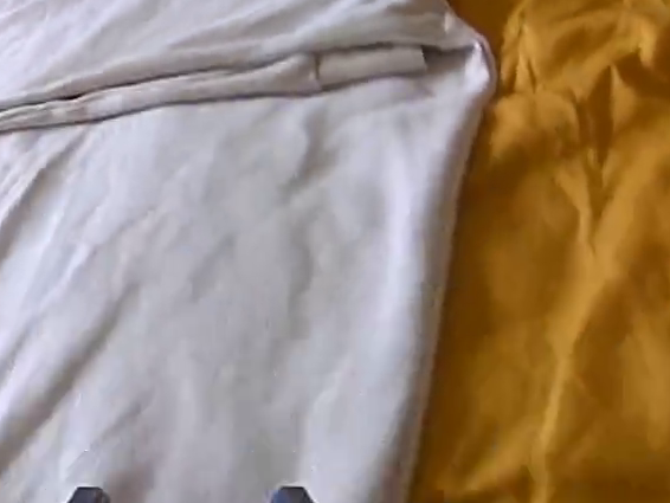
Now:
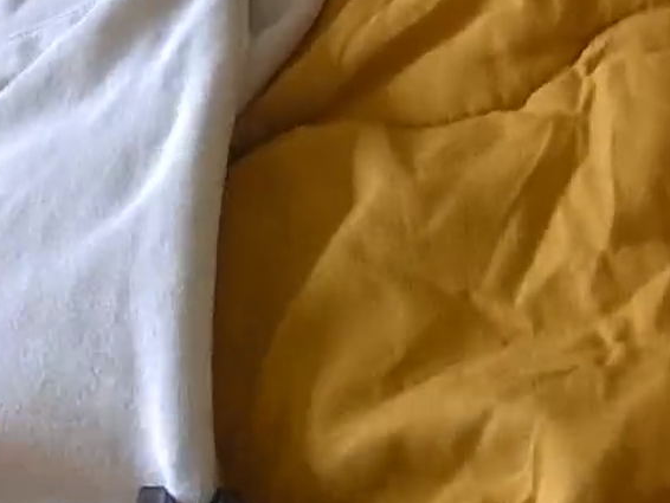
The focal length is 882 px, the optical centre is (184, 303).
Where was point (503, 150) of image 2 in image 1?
out of view
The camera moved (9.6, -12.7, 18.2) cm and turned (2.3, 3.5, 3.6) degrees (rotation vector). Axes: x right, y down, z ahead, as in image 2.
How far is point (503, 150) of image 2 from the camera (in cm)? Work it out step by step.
Match in image 1: out of view, so can't triangulate
Estimated depth ~ 18.9 cm
